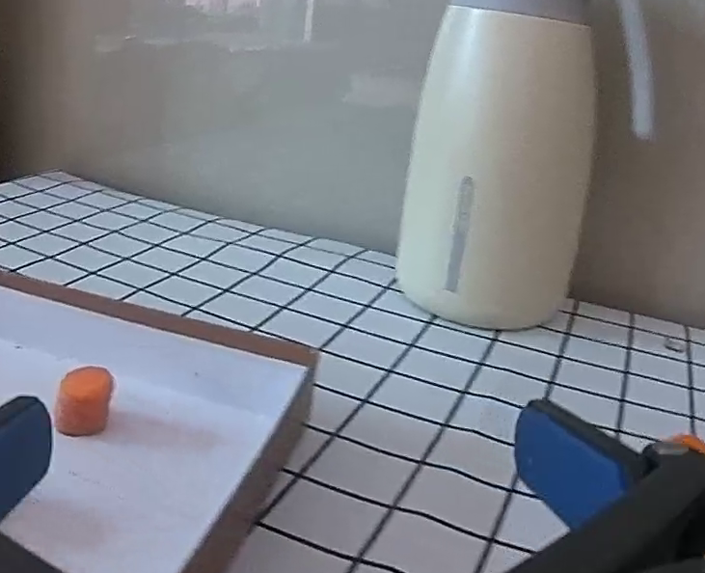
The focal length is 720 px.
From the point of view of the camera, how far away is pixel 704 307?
0.547 m

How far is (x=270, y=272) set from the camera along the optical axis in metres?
0.561

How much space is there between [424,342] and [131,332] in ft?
0.645

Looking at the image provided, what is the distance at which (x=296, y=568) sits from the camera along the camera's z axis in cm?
27.5

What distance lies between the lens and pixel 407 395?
41.2 centimetres

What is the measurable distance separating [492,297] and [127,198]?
391 mm

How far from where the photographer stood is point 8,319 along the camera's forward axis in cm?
39.1

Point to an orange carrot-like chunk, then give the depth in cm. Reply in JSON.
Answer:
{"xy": [84, 399], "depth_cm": 32.1}

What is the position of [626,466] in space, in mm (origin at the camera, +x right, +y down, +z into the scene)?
(41, 27, 100)

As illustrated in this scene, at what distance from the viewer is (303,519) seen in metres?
0.304

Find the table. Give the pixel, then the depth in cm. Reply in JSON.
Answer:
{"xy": [497, 351], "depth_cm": 47.4}

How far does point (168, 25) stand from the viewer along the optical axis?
66.8 centimetres

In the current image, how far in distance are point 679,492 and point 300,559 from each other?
0.224 meters

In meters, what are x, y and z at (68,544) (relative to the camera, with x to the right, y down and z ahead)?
(-0.111, 0.105, 0.260)

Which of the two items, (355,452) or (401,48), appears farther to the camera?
(401,48)

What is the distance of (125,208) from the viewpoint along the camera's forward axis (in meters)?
0.657

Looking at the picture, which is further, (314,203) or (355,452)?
(314,203)

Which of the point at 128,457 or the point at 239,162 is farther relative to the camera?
the point at 239,162

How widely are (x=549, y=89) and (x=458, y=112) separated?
6.3 cm
